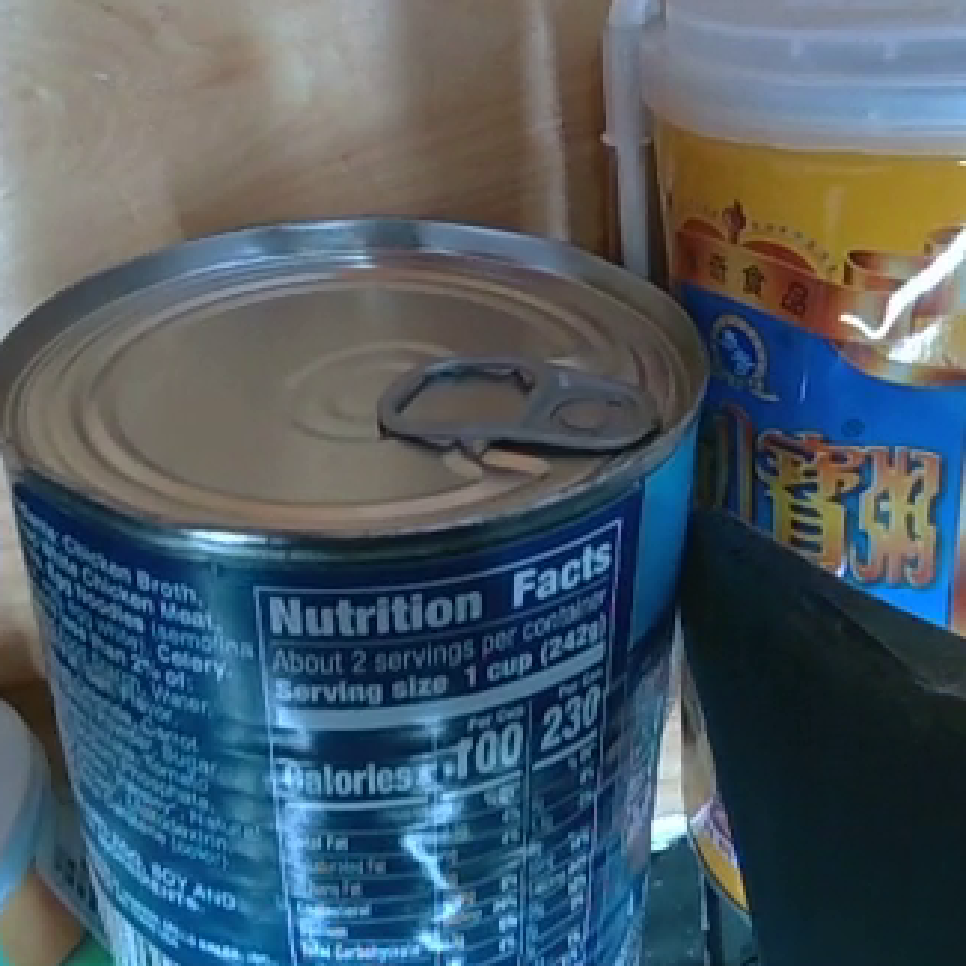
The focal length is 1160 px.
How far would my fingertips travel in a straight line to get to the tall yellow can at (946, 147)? 8.4 centimetres
